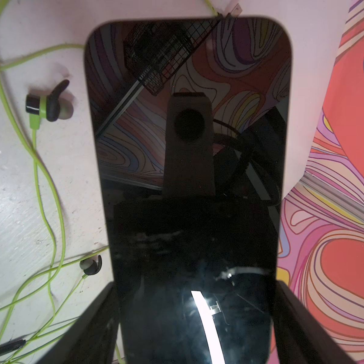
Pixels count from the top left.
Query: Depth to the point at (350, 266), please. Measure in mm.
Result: Somewhere near 577mm.
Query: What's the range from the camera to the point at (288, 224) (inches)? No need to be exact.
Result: It's 27in away.
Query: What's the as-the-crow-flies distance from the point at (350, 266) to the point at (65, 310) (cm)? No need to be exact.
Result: ~72cm
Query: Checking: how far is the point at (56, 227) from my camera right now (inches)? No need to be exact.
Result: The camera is 7in from the point at (56, 227).
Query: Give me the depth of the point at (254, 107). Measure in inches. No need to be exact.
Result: Looks like 3in.
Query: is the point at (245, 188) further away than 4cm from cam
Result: Yes
